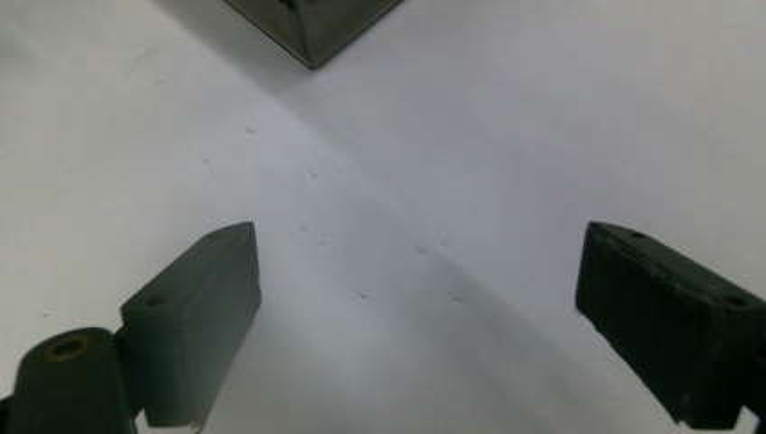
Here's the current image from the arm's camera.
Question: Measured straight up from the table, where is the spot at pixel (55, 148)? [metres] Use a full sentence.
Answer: The spot at pixel (55, 148) is 0.000 m above the table.

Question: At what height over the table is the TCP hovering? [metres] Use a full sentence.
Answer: The fingertips are 0.038 m off the table.

